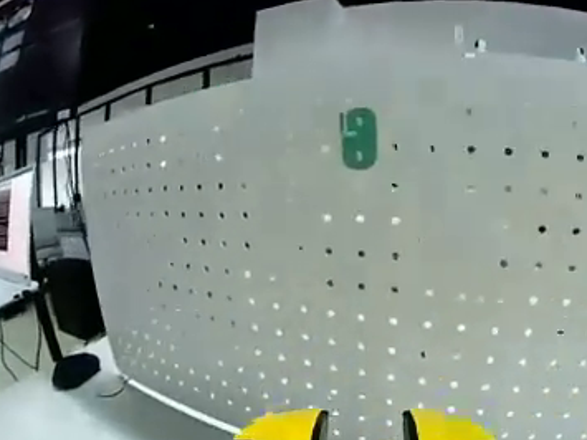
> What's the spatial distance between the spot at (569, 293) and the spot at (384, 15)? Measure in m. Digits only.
2.96
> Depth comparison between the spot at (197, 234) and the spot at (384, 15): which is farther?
spot at (384, 15)
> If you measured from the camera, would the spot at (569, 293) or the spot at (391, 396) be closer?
spot at (569, 293)
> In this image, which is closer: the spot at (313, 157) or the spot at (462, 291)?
spot at (462, 291)
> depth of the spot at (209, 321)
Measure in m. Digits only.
0.34
